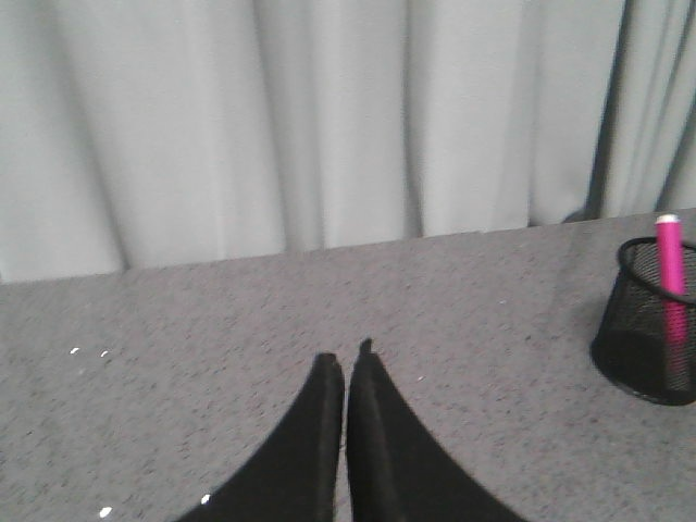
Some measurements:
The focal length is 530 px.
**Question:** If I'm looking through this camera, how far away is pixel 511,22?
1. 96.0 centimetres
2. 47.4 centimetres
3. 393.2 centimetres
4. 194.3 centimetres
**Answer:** 2

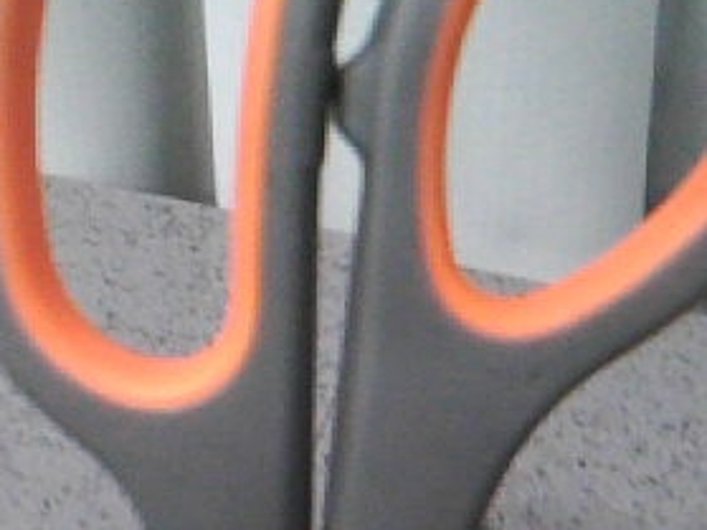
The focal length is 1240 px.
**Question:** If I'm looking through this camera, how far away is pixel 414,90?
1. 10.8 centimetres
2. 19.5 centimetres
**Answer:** 1

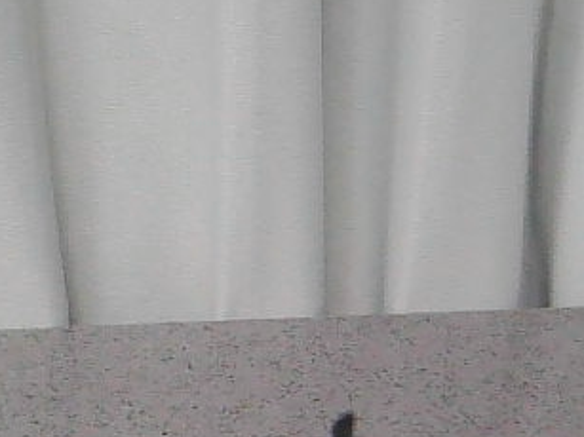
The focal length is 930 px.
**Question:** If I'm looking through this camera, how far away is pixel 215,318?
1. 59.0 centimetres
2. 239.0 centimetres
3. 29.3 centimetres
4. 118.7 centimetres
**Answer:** 1

